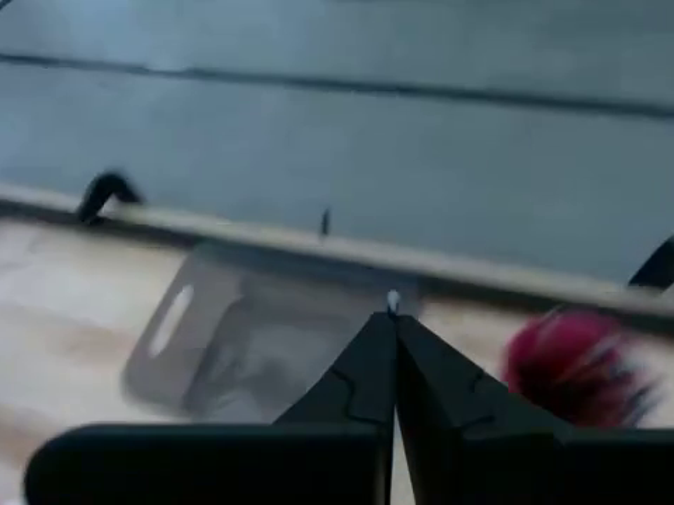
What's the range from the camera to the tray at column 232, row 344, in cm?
42.5 centimeters

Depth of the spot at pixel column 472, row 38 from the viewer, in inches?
81.9 inches

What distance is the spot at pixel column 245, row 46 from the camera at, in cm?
222.8 centimeters

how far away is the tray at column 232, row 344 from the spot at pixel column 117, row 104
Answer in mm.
2021 millimeters

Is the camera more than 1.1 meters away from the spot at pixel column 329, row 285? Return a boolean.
false

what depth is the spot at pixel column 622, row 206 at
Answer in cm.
146.7 centimeters

